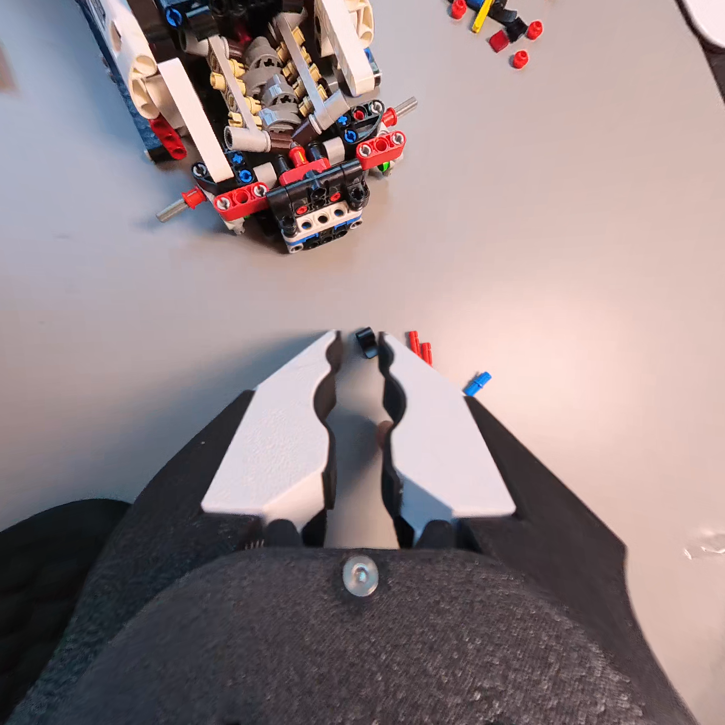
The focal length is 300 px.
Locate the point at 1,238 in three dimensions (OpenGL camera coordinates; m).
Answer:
(-0.166, 0.057, -0.140)

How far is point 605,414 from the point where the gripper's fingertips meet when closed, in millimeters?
145

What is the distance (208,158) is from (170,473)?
115mm

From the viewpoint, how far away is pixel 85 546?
0.125 m

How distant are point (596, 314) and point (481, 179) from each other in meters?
0.099

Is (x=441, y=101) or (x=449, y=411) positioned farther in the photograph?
(x=441, y=101)

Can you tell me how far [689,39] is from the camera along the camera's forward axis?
183 millimetres

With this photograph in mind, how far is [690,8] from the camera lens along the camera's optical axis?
180 millimetres

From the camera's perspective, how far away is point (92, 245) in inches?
5.69

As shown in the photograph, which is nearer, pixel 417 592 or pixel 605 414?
pixel 417 592

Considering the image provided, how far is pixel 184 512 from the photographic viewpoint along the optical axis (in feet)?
0.204

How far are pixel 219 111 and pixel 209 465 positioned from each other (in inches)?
5.86

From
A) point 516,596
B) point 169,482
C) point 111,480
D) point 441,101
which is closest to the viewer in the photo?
point 516,596

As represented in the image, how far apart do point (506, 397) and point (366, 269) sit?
0.335 feet

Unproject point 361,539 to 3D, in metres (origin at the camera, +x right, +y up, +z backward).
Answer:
(0.000, -0.090, -0.155)

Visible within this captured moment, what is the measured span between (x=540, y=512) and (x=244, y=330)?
13.9cm

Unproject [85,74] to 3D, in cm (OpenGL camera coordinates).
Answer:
(-13.3, 13.8, -14.6)

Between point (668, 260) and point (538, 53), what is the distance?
0.461ft

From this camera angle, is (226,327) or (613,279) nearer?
(226,327)

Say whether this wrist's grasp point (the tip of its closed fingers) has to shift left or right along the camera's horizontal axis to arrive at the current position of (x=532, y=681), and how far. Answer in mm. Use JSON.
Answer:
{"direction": "right", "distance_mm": 22}

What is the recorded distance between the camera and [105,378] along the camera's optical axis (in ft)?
0.471

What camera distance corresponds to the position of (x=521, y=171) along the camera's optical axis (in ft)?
0.556

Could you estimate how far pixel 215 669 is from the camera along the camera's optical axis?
0.040 metres

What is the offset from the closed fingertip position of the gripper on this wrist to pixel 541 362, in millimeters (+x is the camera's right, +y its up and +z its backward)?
(99, -14, -15)

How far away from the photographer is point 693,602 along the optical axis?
173mm

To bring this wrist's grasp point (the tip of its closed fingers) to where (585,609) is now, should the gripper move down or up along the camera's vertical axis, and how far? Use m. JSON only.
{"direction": "down", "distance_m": 0.054}

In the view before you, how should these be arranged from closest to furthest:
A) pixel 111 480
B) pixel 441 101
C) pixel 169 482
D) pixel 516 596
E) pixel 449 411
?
pixel 516 596 → pixel 169 482 → pixel 449 411 → pixel 111 480 → pixel 441 101
